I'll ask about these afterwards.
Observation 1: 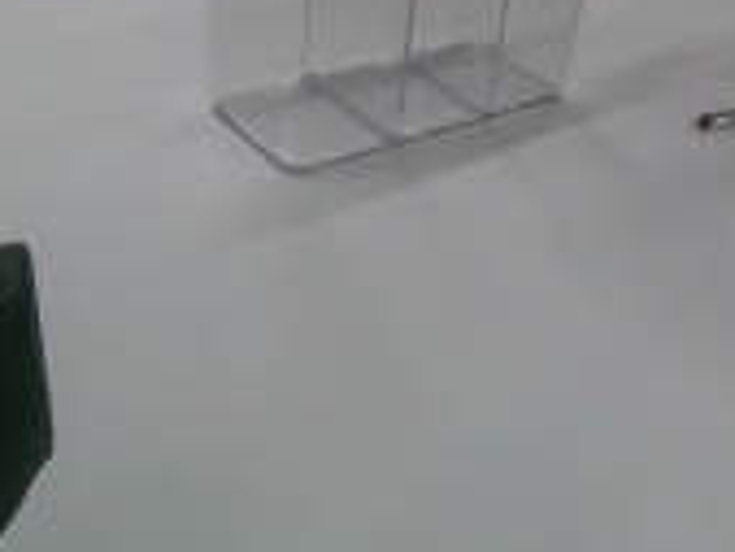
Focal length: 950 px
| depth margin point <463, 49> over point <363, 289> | 0.053 m |
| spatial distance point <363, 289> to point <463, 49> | 0.101 m |
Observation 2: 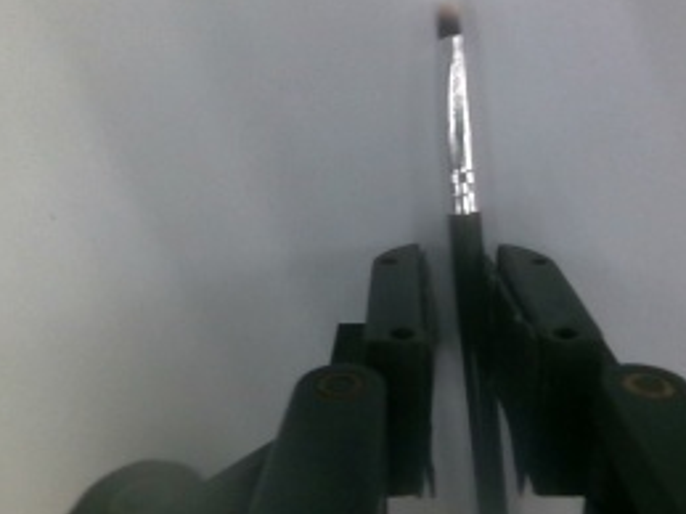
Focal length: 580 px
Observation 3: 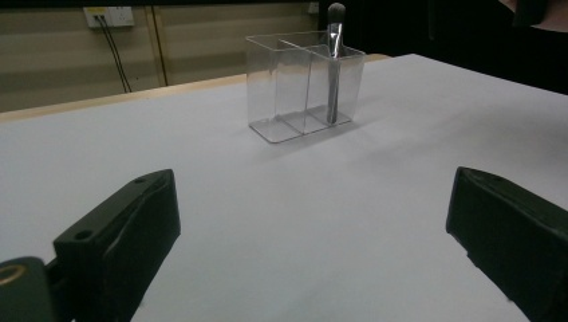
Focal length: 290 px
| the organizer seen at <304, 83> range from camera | 0.298 m |
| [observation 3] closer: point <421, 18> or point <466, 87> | Point <466, 87> |
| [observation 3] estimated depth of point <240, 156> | 0.299 m |
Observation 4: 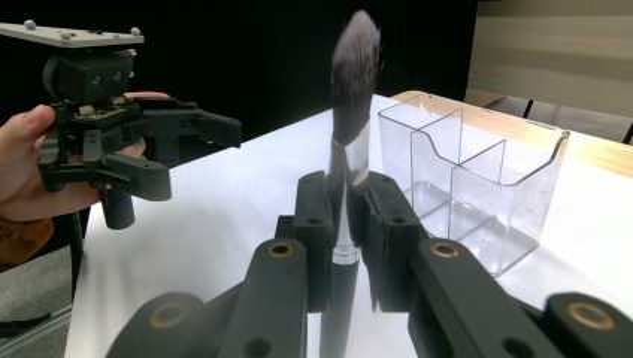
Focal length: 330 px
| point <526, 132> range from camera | 0.232 m |
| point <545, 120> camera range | 1.716 m |
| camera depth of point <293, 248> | 0.069 m |
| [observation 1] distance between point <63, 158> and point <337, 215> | 0.092 m |
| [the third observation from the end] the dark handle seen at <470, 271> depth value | 0.098 m |
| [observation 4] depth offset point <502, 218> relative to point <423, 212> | -0.072 m |
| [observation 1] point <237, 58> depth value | 0.310 m |
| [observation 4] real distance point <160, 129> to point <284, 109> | 0.630 m |
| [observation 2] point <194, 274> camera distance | 0.113 m |
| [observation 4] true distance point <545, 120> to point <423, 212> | 1.857 m |
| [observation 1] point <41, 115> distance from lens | 0.325 m |
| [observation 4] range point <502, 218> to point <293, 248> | 0.190 m |
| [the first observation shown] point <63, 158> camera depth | 0.305 m |
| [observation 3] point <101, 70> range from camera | 1.270 m |
